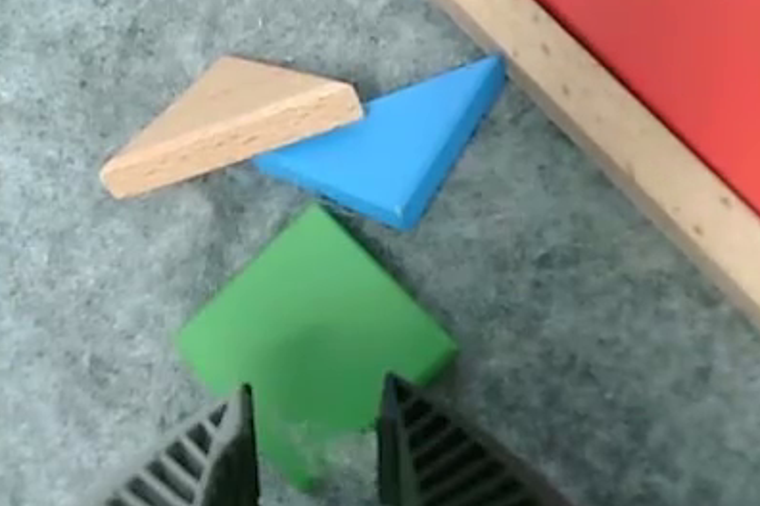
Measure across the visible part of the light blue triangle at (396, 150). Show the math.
Real span ≈ 2.0 cm
Endpoints: (371, 100), (426, 210)
Span in the image = √((426 − 371)² + (210 − 100)²) = 123 px
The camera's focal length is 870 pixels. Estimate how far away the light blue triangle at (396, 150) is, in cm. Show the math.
Depth = focal length × real span ÷ span in the image = 870 × 2.0 ÷ 123 = 14.1 cm
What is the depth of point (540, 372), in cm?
13.5
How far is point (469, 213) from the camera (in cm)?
13.9
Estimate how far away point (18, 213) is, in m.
0.16
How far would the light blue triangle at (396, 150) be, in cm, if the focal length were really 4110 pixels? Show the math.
Depth = focal length × real span ÷ span in the image = 4110 × 2.0 ÷ 123 = 66.8 cm
